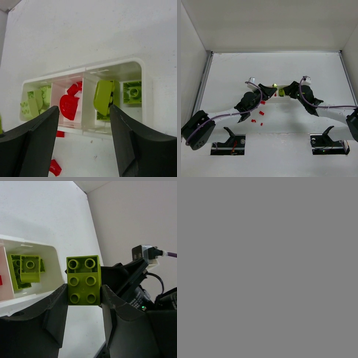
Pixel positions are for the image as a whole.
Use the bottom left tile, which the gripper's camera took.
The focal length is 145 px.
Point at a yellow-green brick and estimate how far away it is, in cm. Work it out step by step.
Position in the image: (83, 279)
Opposite edges: (83, 256), (85, 305)
Span in the image = sqrt((85 - 83)**2 + (305 - 256)**2) = 49 px
Actual span ~ 4.8 cm
Distance from the camera = focal length * actual span / span in the image = 145 * 4.8 / 49 = 14.2 cm
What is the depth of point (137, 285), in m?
0.24
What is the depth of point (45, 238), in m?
0.38
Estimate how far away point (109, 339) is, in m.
0.09
